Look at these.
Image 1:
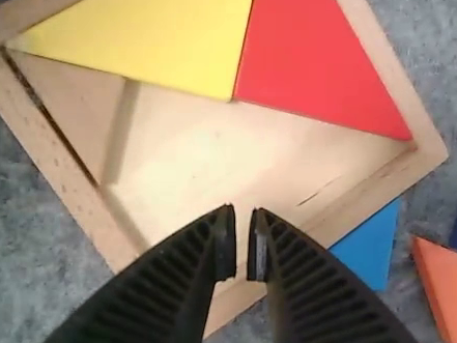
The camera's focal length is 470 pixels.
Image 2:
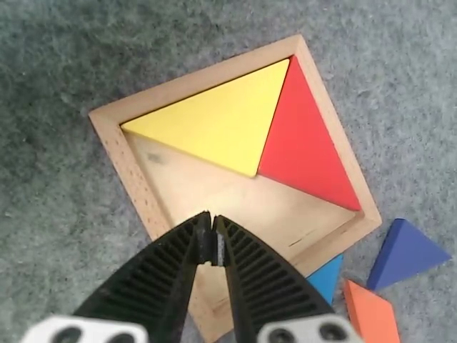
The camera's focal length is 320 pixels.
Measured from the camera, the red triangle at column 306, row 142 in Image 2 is 18 cm away.
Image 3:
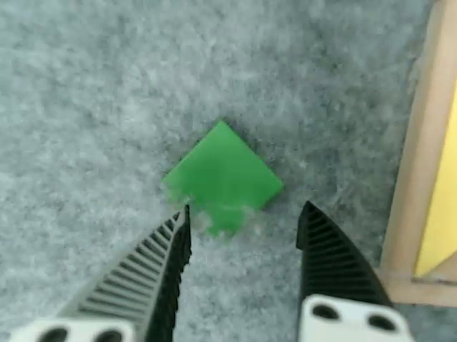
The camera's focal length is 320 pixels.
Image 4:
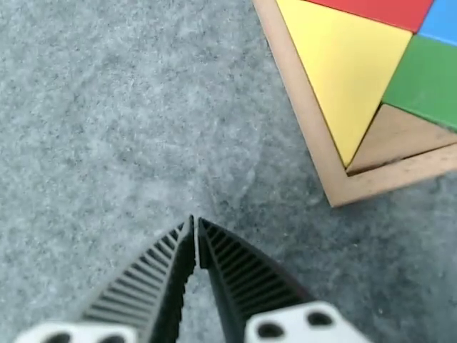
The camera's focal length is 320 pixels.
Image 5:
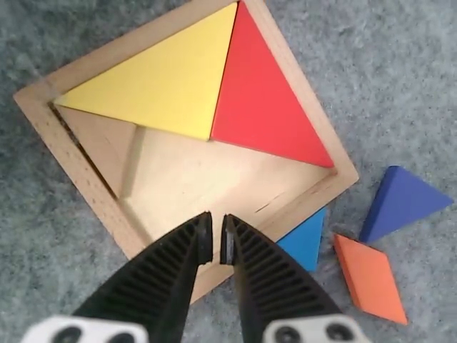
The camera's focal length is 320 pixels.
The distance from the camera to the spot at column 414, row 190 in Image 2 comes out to 21 cm.
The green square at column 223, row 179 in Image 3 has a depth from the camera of 13 cm.
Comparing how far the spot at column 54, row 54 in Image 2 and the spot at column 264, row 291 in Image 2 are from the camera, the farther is the spot at column 54, row 54 in Image 2.
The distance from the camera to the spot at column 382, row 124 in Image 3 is 13 cm.
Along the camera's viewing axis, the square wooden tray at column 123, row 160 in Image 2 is 15 cm out.
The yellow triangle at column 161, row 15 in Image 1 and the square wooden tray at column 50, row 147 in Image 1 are 5 cm apart.
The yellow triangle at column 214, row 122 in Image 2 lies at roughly 16 cm from the camera.
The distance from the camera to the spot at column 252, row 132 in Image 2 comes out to 17 cm.
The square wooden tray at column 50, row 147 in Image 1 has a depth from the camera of 15 cm.
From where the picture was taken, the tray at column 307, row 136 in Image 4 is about 14 cm away.
